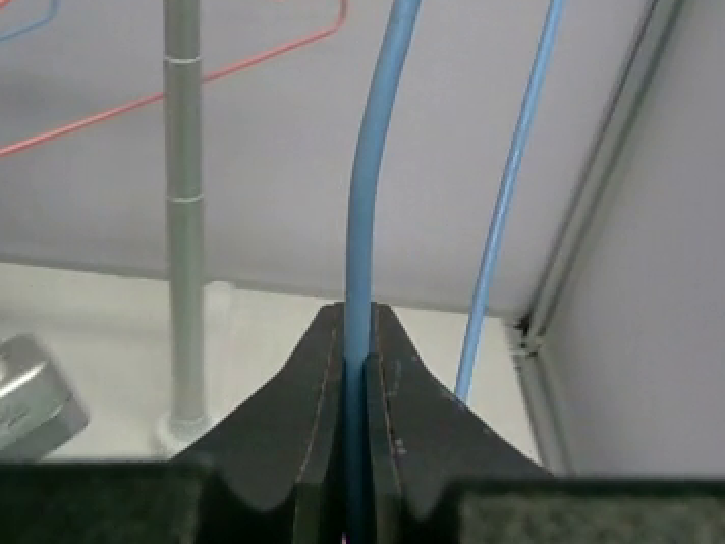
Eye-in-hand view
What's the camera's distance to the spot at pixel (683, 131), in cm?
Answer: Approximately 66.4 cm
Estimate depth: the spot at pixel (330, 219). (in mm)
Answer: Approximately 824 mm
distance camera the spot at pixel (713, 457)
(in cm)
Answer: Approximately 58.0 cm
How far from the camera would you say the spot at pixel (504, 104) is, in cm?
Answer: Approximately 75.4 cm
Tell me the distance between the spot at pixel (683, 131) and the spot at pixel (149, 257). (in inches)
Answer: Approximately 21.1 in
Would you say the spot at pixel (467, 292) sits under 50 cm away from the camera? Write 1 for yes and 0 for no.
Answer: 0
